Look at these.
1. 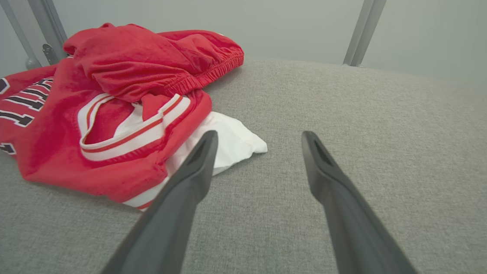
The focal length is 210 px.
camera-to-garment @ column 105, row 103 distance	21.6cm
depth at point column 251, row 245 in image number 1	14.5cm
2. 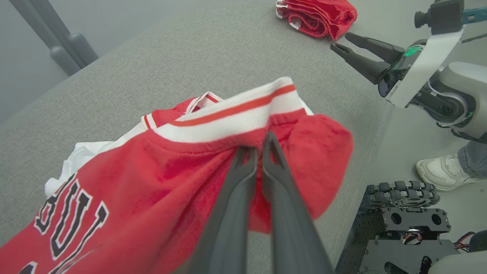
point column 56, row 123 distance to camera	28.8cm
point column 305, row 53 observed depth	39.3cm
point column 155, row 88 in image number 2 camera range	31.7cm
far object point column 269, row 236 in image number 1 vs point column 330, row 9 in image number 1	point column 330, row 9 in image number 1
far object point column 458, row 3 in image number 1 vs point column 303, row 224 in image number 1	point column 458, row 3 in image number 1
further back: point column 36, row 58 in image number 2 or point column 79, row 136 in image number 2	point column 36, row 58 in image number 2
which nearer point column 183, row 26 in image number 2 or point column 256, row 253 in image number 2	point column 256, row 253 in image number 2
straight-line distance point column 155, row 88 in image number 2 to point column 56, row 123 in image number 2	13.8cm
